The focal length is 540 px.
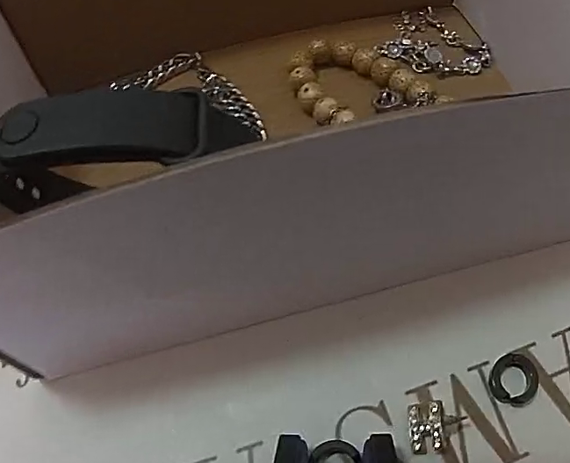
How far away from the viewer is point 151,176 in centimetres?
8.4

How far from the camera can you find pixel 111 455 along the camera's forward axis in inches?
5.12

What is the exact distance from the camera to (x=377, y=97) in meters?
0.172

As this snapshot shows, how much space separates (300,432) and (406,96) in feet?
0.367

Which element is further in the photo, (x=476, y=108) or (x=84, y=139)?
(x=84, y=139)

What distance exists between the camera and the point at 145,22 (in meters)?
0.184

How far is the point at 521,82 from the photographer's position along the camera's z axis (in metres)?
0.174

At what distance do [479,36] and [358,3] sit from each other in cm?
4.9

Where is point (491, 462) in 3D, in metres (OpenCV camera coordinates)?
(0.051, 0.057, 0.118)

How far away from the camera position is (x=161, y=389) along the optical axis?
0.138 metres

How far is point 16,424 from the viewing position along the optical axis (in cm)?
13.7

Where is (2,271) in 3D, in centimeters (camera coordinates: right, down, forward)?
(-5.4, 0.6, 9.2)

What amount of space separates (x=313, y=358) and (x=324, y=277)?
2.4 centimetres

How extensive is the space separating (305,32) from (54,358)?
0.148 meters

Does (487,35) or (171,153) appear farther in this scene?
(487,35)

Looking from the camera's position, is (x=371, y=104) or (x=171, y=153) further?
(x=371, y=104)

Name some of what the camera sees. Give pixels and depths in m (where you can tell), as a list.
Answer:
- black wristband (116,131): 0.117 m
- sparkly H-shaped charm (426,425): 0.126 m
- silver chain (222,91)
- jewelled silver bracelet (433,47)

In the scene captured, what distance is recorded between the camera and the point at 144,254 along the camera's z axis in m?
0.102
